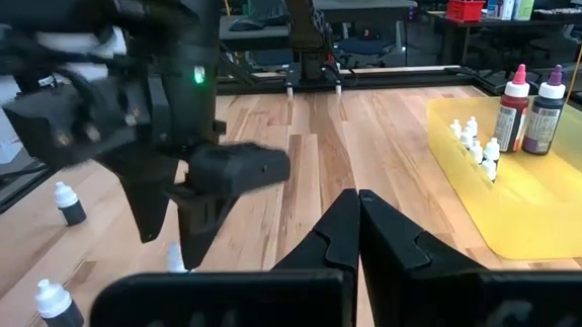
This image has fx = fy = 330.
Someone sees this photo reflected in a mirror. Which half, left or right, should they look at to find the black-labelled bottle located at <68, 203>? -> Right
After releasing the red bottle located at <513, 103>, which way in the camera image should the wrist move to get to the black-labelled bottle located at <68, 203>, right or left? -> Left
Ranked by vertical place in the image, with rank 1 nearest the top edge, which of the red bottle located at <513, 103> or the black-labelled bottle located at <68, 203> has the lower-numbered rank? -> The red bottle
Is the yellow tray located at <561, 209> closest to the left or right edge of the photo? -> Right
Sorting the black-labelled bottle located at <68, 203> and the red bottle located at <513, 103> by pixel row counted from the top, largest first, which ends up first in the list: the black-labelled bottle located at <68, 203> or the red bottle located at <513, 103>? -> The black-labelled bottle
